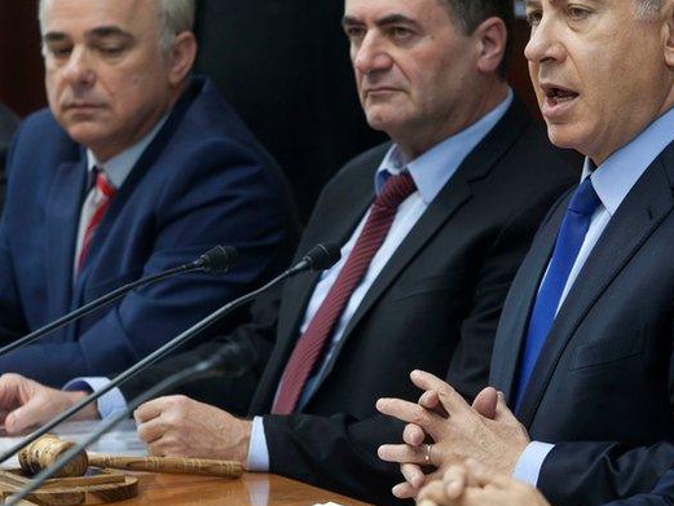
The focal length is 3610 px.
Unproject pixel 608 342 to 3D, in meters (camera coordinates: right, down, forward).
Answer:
(0.39, 0.13, 5.14)

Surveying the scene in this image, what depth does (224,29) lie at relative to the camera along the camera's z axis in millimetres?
9404

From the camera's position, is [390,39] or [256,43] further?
[256,43]

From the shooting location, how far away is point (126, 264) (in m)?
7.37

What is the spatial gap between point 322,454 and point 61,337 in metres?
1.95

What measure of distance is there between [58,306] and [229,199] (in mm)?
497

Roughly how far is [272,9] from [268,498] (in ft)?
13.7

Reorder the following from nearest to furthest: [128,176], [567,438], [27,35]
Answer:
[567,438], [128,176], [27,35]

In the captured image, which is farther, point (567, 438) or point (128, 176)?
point (128, 176)

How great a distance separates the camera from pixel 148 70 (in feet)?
25.5

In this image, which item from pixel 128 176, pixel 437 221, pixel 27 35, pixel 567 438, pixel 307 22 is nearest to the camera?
pixel 567 438

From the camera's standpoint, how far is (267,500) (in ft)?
17.0

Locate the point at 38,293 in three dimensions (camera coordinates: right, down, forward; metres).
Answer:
(-0.66, 0.09, 7.96)

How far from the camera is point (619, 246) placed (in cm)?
531

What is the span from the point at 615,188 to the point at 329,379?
1.05 m

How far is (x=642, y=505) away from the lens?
4.51m

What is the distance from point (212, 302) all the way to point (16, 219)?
1063 mm

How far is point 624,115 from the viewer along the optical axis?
5536 mm

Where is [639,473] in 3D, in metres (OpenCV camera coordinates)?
(0.41, 0.30, 4.90)

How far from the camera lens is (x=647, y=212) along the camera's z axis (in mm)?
5311

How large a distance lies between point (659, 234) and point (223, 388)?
1.84 m

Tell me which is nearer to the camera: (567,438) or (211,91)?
(567,438)

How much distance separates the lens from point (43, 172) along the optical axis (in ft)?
26.9
